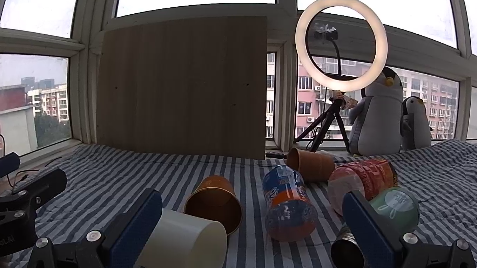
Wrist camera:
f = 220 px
Query: Estimate the camera's range to the blue-orange cup at (287, 208). [m] No need to be exact.
Result: approximately 0.23 metres
Query: Edge to edge, how wide is the blue-orange cup at (287, 208) in m? No need to be exact.
Result: approximately 0.05 metres
Query: Estimate how far from the lens the tripod is. [m] No need to be exact.
Result: approximately 0.56 metres
Query: The steel cup at (348, 251) or the orange cup at (214, 202), which one's closer?
Result: the steel cup
Query: Tell me which of the wooden board and the green cup at (395, 207) sits nearer to the lens.
Result: the green cup
